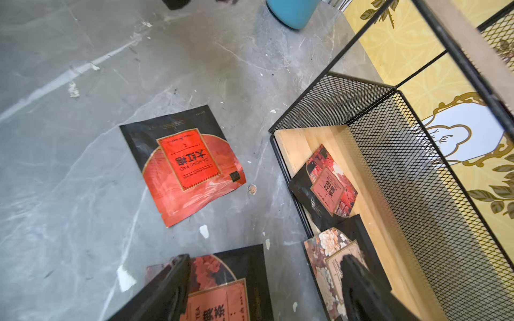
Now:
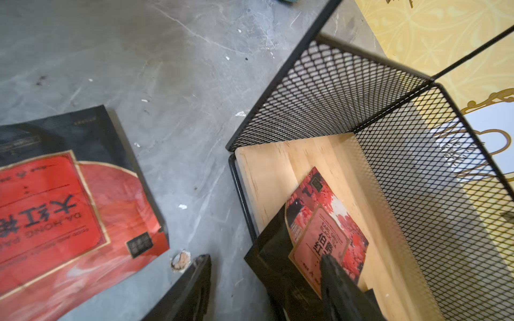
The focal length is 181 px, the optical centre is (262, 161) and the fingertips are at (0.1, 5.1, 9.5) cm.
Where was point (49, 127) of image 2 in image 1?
[186, 116]
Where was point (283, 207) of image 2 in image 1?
[305, 164]
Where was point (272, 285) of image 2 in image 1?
[302, 201]
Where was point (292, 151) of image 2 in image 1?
[307, 134]
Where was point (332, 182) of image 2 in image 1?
[333, 154]
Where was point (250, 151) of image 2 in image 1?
[284, 132]
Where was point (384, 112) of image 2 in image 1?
[366, 110]
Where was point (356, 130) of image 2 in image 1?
[348, 123]
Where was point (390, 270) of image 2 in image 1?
[372, 212]
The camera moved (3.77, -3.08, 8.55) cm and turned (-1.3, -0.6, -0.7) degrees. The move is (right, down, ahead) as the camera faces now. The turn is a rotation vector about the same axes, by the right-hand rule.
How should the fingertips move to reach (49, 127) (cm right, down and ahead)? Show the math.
Match in image 1: (186, 116)
Lens distortion: small
Corrected for the turn = (186, 116) rotated by (1.3, 0.6, 0.7) degrees = (188, 111)
Shift in x = 188 - 49 = 139 px
Pixels from centre = 188 - 262 = -74 px
Depth = (focal length * move right - pixels from centre * move ahead) / shift = (181 * 3.77 - (-74) * 8.55) / 139 = (682.37 - (-632.7)) / 139 = 1315.07 / 139 = 9.5 cm
Right of the camera = (x - centre x) * depth / focal length = (49 - 262) * 9.5 / 181 = -11.2 cm
Down from the camera = (y - centre y) * depth / focal length = (127 - 161) * 9.5 / 181 = -1.8 cm
From the fingertips = (right, down, depth) - fingertips = (-11.2, -1.8, 9.5) - (0.1, 5.1, 9.5) = (-11.3, -6.9, 0.0) cm
Between the fingers? no
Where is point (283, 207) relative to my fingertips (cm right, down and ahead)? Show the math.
Match in image 1: (305, 164)
Lens distortion: small
Corrected for the turn = (305, 164) rotated by (1.3, 0.6, 0.7) degrees = (307, 160)
Shift in y = 160 - 207 = -47 px
Pixels from centre = 160 - 161 = -1 px
Depth = (focal length * move down - pixels from centre * move ahead) / shift = (181 * (-3.08) - (-1) * 8.55) / (-47) = (-557.48 - (-8.55)) / (-47) = -548.93 / (-47) = 11.7 cm
Right of the camera: about 1.4 cm
Down from the camera: about 2.8 cm
From the fingertips = (right, down, depth) - fingertips = (1.4, 2.8, 11.7) - (0.1, 5.1, 9.5) = (1.3, -2.3, 2.2) cm
Between the fingers? no
